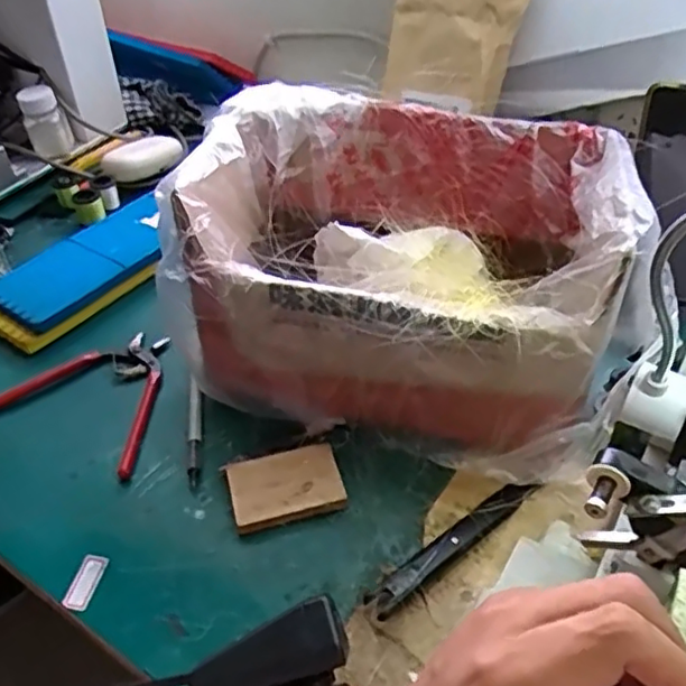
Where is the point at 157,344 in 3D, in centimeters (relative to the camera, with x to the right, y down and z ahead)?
(-15.2, 0.1, 56.8)

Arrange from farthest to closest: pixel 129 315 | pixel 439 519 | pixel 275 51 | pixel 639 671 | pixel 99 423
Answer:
1. pixel 275 51
2. pixel 129 315
3. pixel 99 423
4. pixel 439 519
5. pixel 639 671

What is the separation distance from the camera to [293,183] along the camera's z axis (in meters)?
0.530

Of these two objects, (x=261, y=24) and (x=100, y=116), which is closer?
(x=100, y=116)

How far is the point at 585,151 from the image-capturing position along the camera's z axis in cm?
48.6

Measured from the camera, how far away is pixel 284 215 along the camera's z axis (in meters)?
0.551

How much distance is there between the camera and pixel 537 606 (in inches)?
10.55

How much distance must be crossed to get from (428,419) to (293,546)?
4.60 inches

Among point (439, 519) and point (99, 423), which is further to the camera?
point (99, 423)

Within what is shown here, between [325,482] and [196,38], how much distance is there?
81.6cm

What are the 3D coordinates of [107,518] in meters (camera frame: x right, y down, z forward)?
(-0.153, 0.114, 0.451)

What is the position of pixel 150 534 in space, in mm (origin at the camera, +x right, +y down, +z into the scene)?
(-124, 123, 446)

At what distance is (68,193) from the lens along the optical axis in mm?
719

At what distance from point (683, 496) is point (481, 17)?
0.498m

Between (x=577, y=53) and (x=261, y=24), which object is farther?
(x=261, y=24)

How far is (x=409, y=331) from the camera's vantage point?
40.6cm

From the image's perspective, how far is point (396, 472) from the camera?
452mm

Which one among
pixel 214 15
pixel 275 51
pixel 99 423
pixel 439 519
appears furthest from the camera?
pixel 214 15

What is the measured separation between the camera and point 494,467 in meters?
0.437

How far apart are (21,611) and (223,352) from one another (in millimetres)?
812

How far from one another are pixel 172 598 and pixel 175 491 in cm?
7.4

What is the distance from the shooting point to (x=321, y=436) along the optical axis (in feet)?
1.608

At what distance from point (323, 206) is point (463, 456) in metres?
0.216
